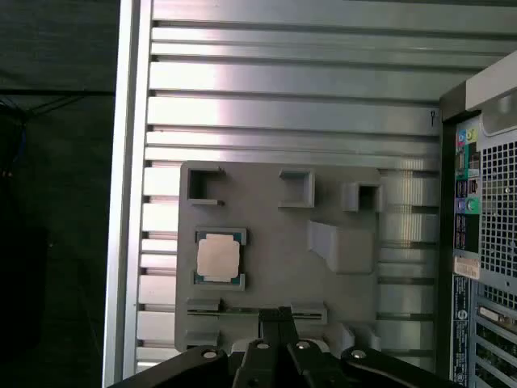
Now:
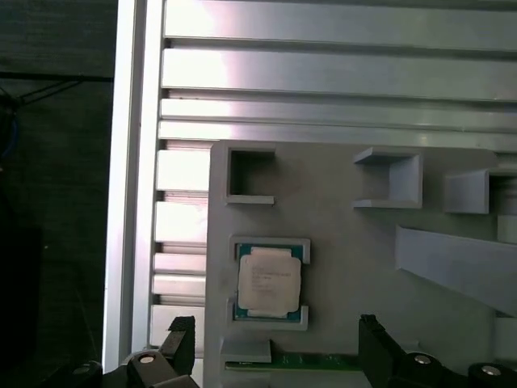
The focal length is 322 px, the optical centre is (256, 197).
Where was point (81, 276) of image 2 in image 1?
[83, 271]
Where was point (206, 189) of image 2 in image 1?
[177, 194]
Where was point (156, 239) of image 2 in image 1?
[143, 229]
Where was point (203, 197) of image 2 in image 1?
[176, 200]
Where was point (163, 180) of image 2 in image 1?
[148, 188]
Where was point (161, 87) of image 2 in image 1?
[147, 124]
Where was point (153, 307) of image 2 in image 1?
[140, 276]
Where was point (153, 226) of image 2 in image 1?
[141, 220]
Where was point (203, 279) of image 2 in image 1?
[175, 256]
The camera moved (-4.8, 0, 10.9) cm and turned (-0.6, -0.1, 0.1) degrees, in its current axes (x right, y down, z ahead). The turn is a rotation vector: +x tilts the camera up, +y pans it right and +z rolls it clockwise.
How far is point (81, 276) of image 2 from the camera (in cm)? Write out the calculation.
Same point in image 1: (83, 271)
Lens distortion: small
With the camera's turn undone = (83, 271) rotated by (0.6, 0.1, -0.1) degrees = (84, 268)
Disparity in y = 268 - 276 = -8 px, too small to triangulate
Estimated depth ≈ 108.2 cm
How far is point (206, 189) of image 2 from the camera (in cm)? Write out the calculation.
Same point in image 1: (177, 194)
Lens distortion: small
With the camera's turn undone = (177, 194) rotated by (0.6, 0.1, -0.1) degrees = (178, 191)
Disparity in x = 178 - 206 = -28 px
Pixels from centre = 178 - 256 = -78 px
Depth = (focal length × move right - pixels from centre × move ahead) / disparity = (322 × (-4.8) - (-78) × 10.9) / (-28) = (-1545.6 - (-850.2)) / (-28) = -695.4 / (-28) = 24.8 cm
